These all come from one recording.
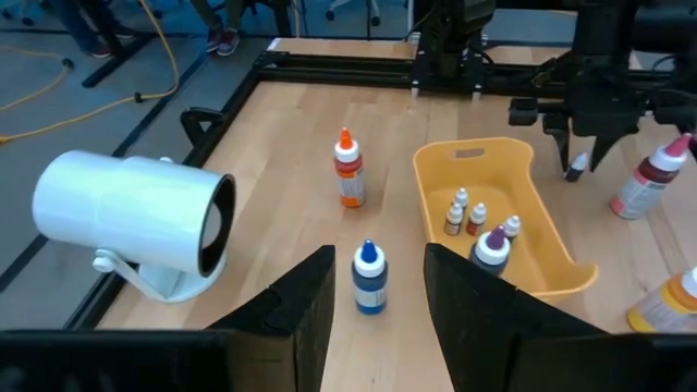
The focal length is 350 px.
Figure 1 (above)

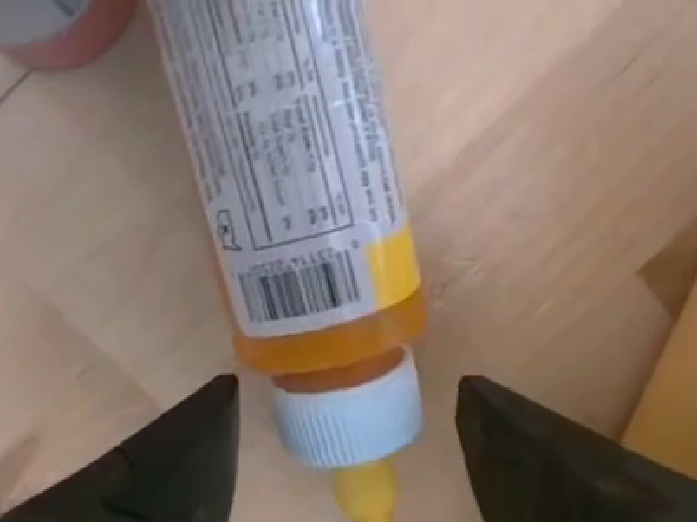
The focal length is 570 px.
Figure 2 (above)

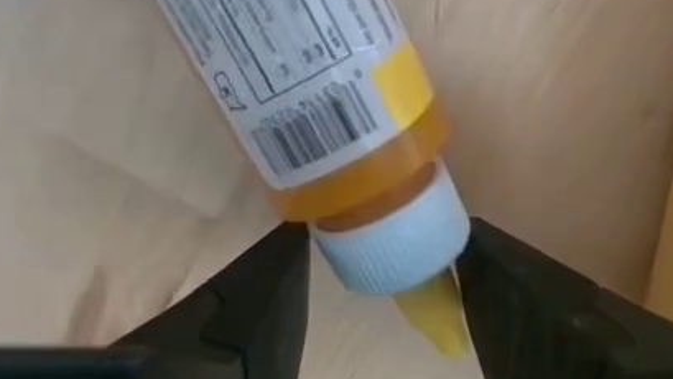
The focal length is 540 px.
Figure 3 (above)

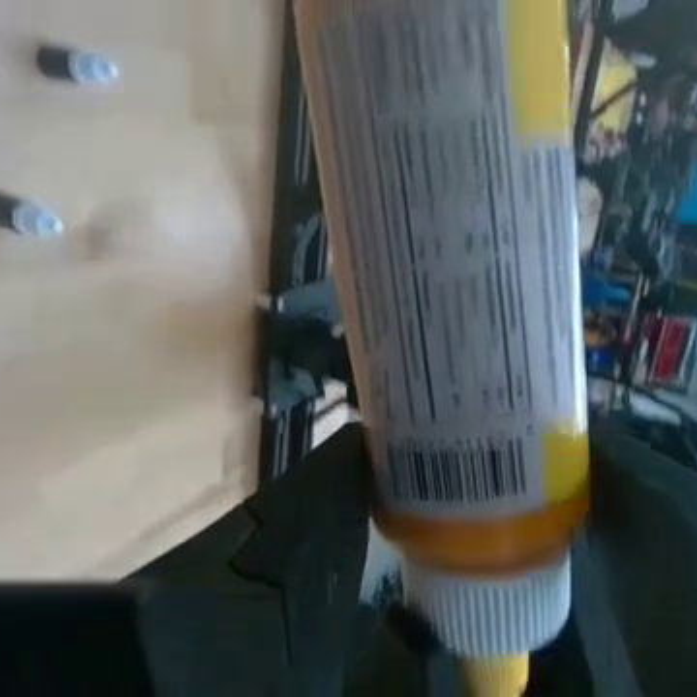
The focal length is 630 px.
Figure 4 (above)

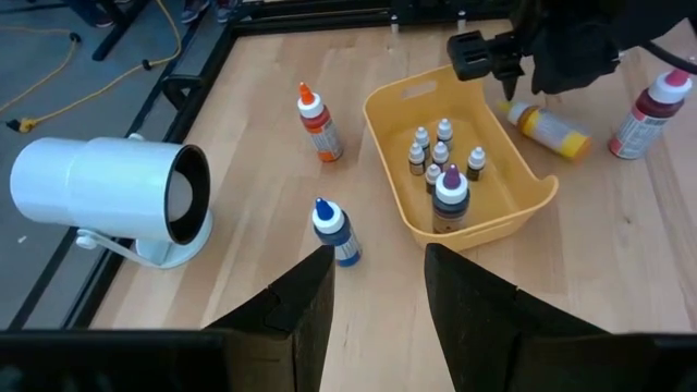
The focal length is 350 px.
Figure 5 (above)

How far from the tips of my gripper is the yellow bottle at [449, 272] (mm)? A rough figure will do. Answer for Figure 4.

41 millimetres

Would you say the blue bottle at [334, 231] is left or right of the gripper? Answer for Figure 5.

Left

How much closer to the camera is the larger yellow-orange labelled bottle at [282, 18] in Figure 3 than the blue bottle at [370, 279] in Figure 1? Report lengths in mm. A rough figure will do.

246 millimetres

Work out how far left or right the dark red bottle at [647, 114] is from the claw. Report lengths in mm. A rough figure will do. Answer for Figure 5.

Right: 280 millimetres

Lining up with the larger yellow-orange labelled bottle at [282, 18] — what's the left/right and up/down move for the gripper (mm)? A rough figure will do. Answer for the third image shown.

Left: 17 millimetres, up: 48 millimetres

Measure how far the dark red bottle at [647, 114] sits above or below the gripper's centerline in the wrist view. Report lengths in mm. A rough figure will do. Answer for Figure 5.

Up: 17 millimetres

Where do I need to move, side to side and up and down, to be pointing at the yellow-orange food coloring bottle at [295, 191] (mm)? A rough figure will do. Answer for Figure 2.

Left: 9 millimetres, up: 42 millimetres

